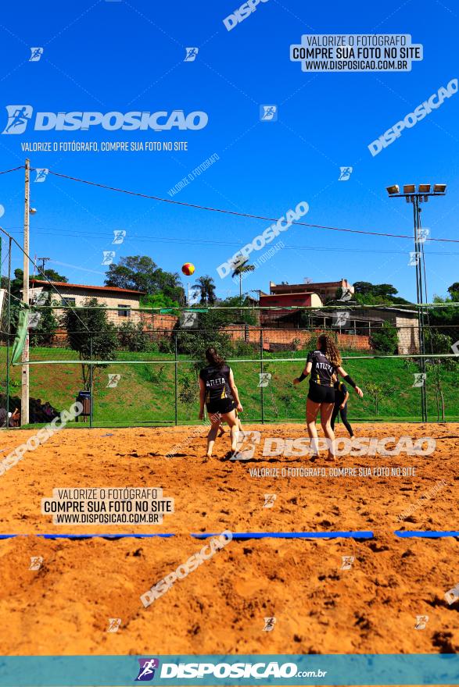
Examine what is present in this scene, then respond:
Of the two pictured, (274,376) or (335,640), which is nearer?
(335,640)

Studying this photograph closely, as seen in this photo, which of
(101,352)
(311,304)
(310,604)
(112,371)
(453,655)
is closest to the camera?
(453,655)

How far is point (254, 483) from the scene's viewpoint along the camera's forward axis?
7.09 meters

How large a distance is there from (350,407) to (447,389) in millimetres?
4999

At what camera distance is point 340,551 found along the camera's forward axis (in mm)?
4523

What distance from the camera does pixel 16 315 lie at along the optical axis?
19000mm

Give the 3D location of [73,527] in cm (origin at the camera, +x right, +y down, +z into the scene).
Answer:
(-153, 181, 528)

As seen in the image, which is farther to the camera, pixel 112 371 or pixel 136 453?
pixel 112 371

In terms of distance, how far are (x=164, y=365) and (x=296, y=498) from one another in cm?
1985

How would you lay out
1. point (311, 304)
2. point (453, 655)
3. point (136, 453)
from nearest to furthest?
point (453, 655)
point (136, 453)
point (311, 304)

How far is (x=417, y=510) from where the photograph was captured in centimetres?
577

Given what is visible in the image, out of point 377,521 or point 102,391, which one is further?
point 102,391

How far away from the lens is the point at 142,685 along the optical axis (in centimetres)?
286

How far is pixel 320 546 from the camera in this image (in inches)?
181

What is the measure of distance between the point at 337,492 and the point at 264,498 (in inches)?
38.2

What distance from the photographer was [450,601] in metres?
3.65

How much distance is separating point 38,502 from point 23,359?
13740mm

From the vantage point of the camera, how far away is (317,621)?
340 cm

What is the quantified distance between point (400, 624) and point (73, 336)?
18.3m

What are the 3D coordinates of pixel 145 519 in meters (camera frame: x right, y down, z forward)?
(-0.87, 1.83, 5.55)

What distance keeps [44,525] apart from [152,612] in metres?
2.26

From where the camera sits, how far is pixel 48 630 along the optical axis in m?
3.26

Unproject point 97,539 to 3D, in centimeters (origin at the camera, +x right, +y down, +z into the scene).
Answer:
(-119, 177, 483)
